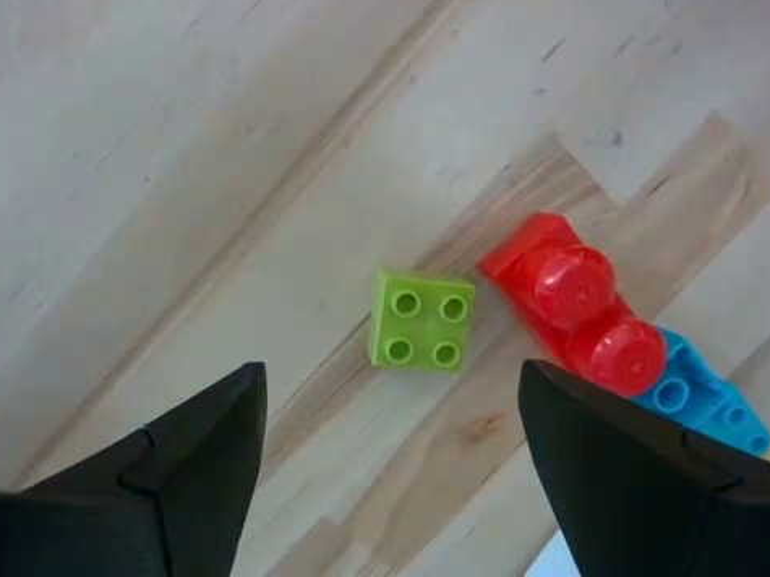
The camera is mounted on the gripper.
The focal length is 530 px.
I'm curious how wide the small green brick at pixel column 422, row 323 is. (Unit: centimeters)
3.4 centimeters, roughly.
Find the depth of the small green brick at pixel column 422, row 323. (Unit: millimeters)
Estimated at 179 millimeters.
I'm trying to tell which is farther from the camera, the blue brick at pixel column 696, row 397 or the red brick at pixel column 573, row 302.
The blue brick.
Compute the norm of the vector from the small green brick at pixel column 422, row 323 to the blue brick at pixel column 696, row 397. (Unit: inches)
~4.3 inches
